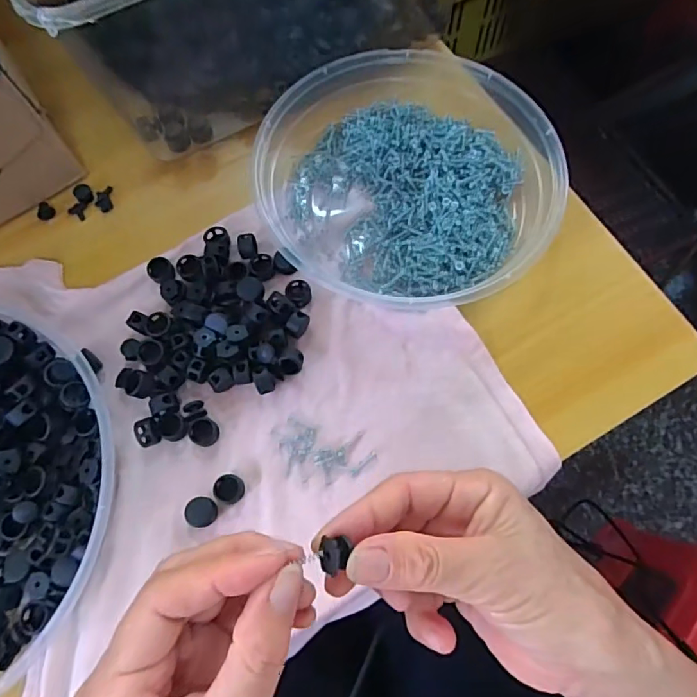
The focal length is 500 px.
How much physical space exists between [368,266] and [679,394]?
780 mm

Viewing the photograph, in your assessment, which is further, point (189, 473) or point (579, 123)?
point (579, 123)

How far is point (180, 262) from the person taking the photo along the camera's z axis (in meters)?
0.346

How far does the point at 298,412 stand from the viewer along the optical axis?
1.039ft

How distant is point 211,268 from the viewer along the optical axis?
12.90 inches

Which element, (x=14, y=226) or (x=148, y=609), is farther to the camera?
(x=14, y=226)

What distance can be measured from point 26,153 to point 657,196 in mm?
658

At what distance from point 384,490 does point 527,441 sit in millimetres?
132

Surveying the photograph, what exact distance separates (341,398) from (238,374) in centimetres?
6.7

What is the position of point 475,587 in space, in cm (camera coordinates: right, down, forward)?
(4.9, 9.2, 19.2)

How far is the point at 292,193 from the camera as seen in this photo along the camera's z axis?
36.4 centimetres

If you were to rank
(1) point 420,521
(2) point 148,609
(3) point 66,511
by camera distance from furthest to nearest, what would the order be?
(3) point 66,511, (1) point 420,521, (2) point 148,609

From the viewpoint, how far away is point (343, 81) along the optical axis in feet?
1.206

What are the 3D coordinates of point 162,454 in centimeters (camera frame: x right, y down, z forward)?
(-11.6, 6.6, 31.1)

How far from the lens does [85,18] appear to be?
0.795 ft

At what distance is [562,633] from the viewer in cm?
19.3

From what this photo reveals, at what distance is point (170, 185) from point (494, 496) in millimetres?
319

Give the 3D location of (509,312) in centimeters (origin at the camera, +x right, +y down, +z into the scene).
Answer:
(11.0, -2.5, 34.0)

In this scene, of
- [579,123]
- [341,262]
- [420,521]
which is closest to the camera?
[420,521]

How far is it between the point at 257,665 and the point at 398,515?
78 millimetres

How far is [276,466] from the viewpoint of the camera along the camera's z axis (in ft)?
1.001

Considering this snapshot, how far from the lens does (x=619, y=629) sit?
0.644 ft

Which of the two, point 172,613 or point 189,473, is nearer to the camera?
point 172,613
